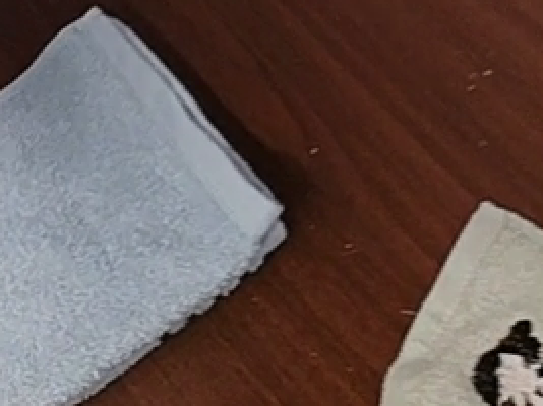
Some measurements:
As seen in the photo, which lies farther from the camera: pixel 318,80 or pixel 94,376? pixel 318,80
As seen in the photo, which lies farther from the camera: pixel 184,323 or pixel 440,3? pixel 440,3
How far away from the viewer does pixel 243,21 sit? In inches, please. 14.0
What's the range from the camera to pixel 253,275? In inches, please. 12.3
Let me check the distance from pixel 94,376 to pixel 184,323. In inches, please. 1.8
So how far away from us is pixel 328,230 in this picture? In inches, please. 12.5
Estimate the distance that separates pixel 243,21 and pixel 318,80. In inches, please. 2.1
